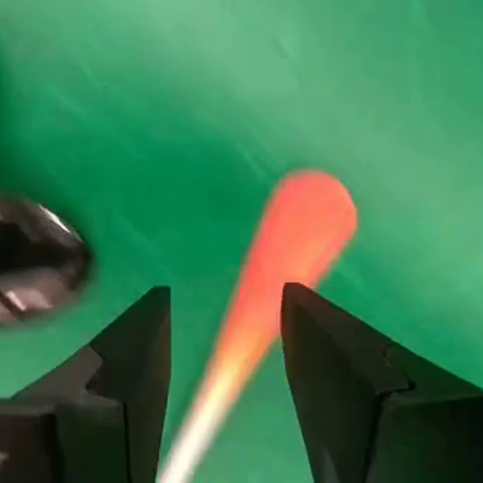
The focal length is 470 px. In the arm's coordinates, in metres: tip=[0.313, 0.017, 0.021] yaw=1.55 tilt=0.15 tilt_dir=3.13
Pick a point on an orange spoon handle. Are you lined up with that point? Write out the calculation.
Orange spoon handle: at (287, 247)
Spot straight below the gripper: (212, 271)
Error right in the picture ≈ 0.022 m
Error up in the picture ≈ 0.007 m
Picture right, in the arm's axes = (cos(yaw), sin(yaw)) = (cos(1.55), sin(1.55)) = (0.021, 1.000)
Picture up, in the arm's axes = (-sin(yaw), cos(yaw)) = (-1.000, 0.021)
Move = error right · picture right + error up · picture up = 0.022 · (0.021, 1.000) + 0.007 · (-1.000, 0.021) = (-0.007, 0.022) m
Target = tip + move = (0.313, 0.017) + (-0.007, 0.022) = (0.306, 0.039) m
Distance to move = √((-0.007)² + 0.022²) = 0.023 m
Lined up (within 0.02 m)? 0.023 ≥ 0.02, so no
